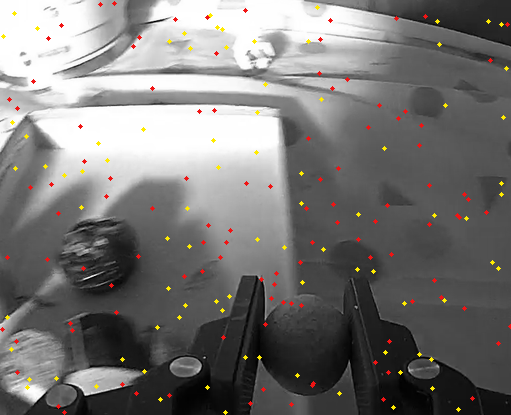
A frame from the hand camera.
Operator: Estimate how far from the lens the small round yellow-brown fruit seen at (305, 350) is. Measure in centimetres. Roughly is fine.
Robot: 10
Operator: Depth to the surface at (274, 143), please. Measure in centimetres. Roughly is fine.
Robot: 27
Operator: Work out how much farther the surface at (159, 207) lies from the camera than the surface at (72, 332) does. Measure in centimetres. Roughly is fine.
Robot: 9
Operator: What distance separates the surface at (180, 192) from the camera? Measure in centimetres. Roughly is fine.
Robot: 25
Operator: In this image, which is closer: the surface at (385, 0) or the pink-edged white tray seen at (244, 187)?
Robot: pink-edged white tray seen at (244, 187)
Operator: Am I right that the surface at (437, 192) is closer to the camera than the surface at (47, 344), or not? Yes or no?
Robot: No.
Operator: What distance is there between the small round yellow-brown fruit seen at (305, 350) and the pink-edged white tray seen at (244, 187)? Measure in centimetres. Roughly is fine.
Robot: 17
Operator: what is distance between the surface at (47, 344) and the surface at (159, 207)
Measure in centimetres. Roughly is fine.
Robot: 11
